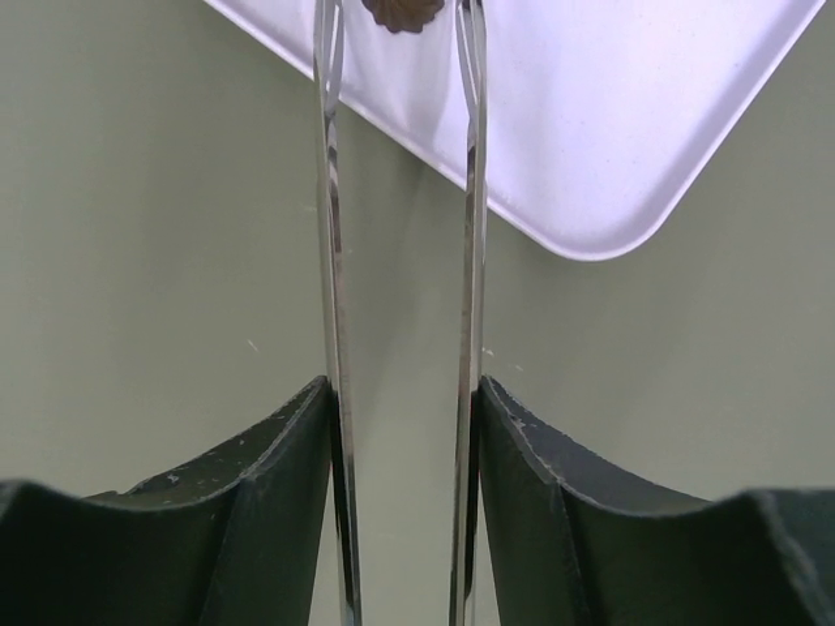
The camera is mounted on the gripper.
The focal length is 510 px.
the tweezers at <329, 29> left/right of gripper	left
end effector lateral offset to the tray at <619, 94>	83 mm right
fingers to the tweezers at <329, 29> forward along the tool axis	118 mm
